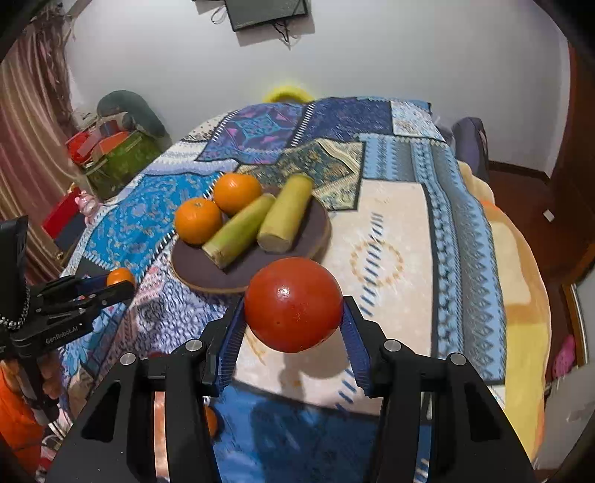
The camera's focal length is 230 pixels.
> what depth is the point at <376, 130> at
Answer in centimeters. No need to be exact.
About 39 cm.
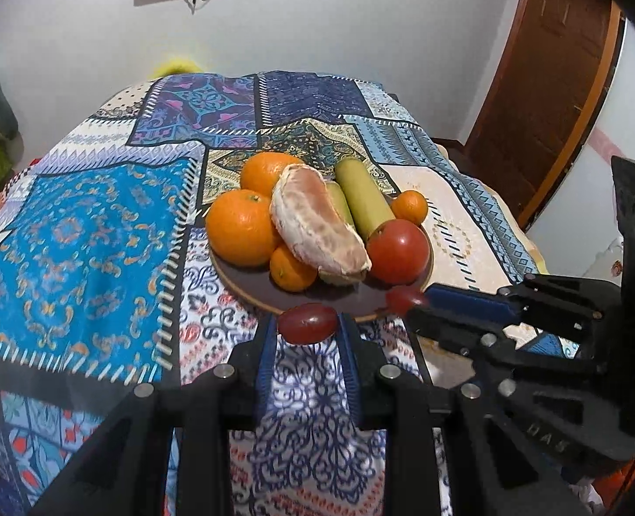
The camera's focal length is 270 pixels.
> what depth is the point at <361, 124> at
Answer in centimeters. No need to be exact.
About 42 cm.
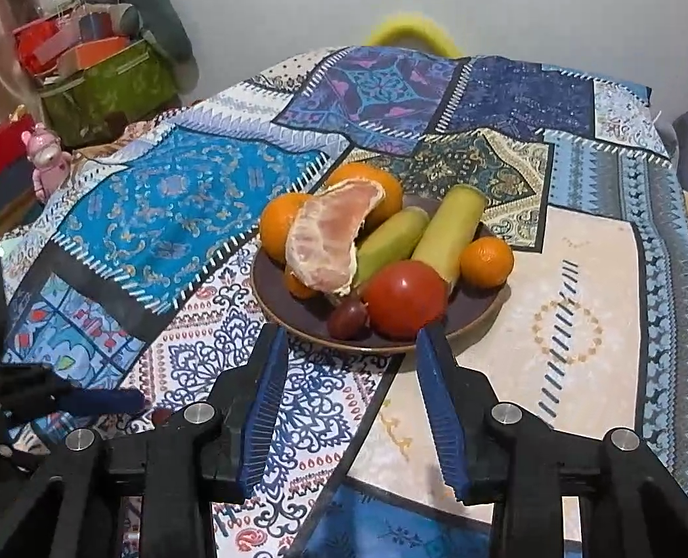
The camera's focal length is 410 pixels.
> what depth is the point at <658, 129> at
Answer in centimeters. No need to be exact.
About 50 cm.
